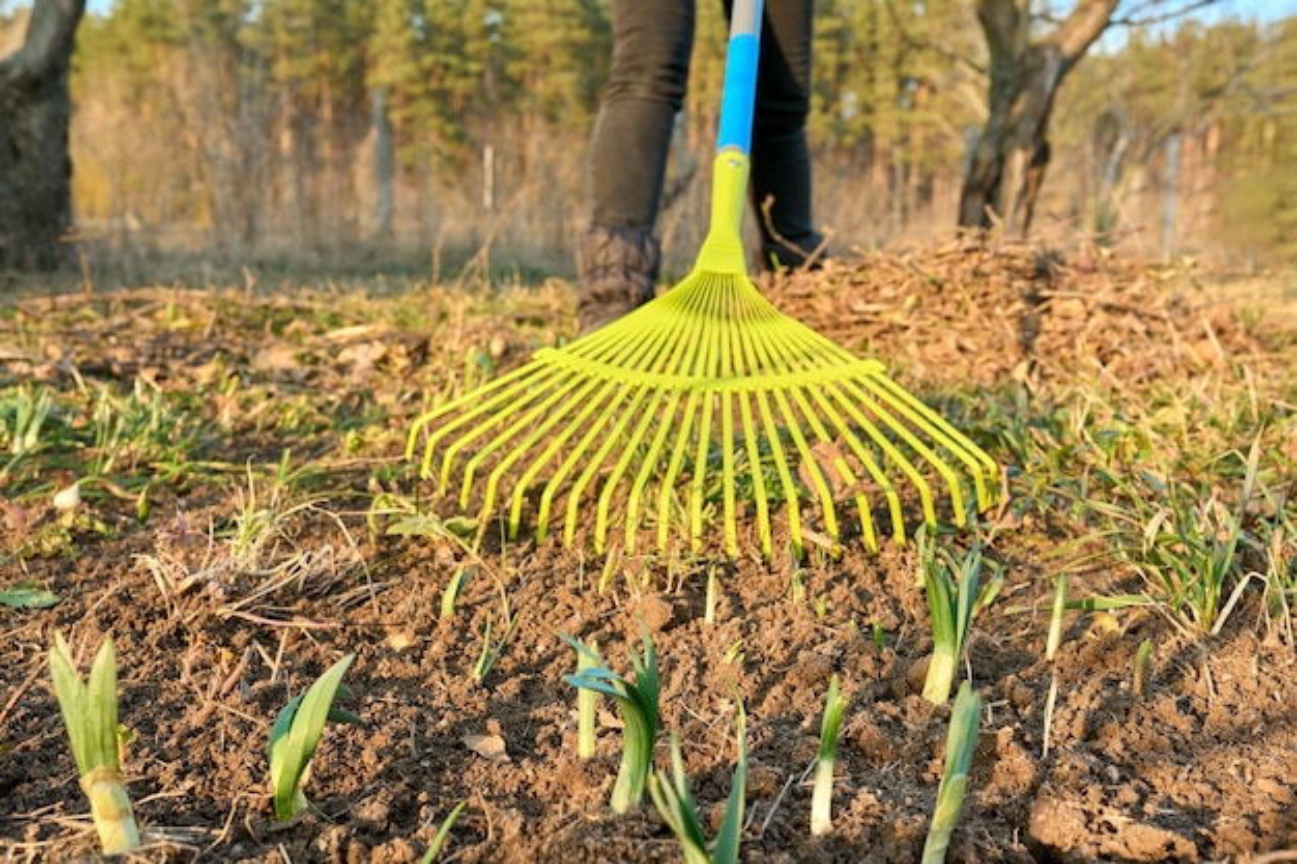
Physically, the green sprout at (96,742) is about 109 millimeters in length.
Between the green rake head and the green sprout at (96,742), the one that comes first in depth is the green sprout.
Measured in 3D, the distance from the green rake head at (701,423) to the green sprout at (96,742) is 495 millimeters.
